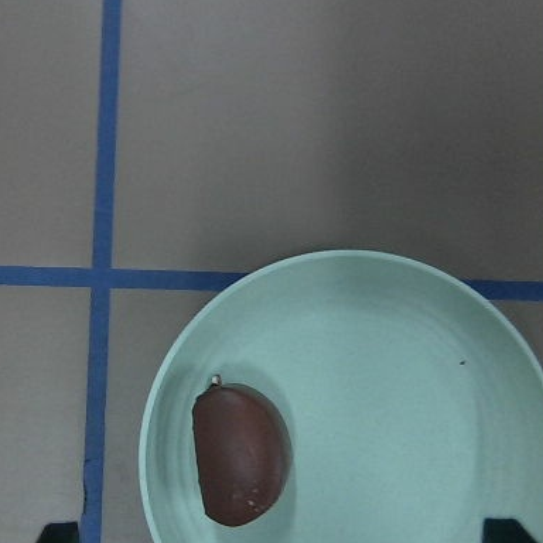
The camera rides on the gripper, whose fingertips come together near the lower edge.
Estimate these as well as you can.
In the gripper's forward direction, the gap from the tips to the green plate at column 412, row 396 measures 17 centimetres.
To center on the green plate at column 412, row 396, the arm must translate right.
